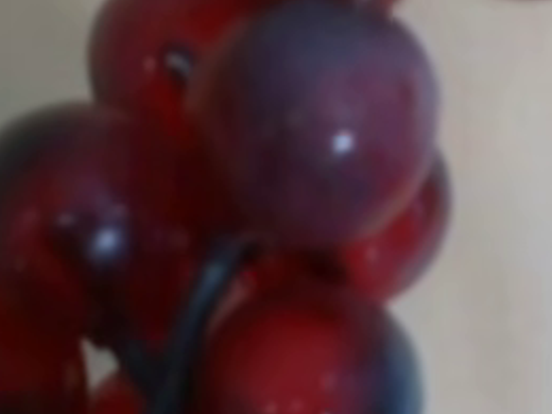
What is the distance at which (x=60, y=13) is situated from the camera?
188 millimetres

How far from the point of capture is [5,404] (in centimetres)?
10.4

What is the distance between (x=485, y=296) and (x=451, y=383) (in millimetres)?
14

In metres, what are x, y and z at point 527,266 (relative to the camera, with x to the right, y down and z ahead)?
(0.036, 0.009, 0.190)

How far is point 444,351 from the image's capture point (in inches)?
7.53

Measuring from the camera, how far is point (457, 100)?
188 millimetres

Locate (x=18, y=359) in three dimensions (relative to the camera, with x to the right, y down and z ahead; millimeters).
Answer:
(-21, 13, 106)

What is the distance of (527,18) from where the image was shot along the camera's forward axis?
18.7cm

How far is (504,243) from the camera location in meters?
0.190

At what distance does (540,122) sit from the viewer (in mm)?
188

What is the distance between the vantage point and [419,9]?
0.188m

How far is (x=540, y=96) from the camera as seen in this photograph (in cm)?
18.8

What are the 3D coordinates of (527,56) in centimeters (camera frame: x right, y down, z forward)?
(3.5, -2.1, 18.8)
